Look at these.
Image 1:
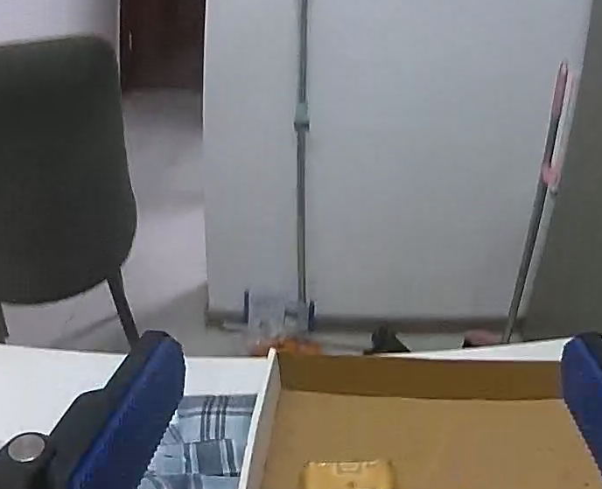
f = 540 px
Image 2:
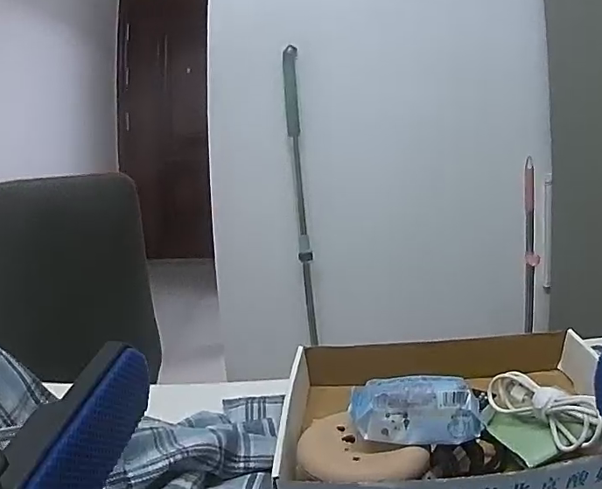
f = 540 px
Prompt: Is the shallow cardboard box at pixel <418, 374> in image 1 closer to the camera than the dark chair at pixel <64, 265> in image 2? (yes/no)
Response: Yes

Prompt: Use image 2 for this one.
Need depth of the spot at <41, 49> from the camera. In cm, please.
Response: 277.7 cm

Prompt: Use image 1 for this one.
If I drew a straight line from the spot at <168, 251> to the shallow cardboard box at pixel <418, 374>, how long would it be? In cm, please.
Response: 180.7 cm

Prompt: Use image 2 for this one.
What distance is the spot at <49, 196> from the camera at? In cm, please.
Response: 95.8 cm

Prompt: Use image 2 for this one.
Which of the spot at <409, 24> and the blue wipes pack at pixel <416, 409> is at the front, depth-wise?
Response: The blue wipes pack at pixel <416, 409>

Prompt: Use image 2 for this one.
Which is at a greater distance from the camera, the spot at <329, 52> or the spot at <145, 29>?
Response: The spot at <145, 29>

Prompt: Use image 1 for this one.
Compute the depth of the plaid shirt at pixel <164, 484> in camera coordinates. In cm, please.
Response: 29.0 cm

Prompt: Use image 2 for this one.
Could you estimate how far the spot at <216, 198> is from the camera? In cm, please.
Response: 148.0 cm

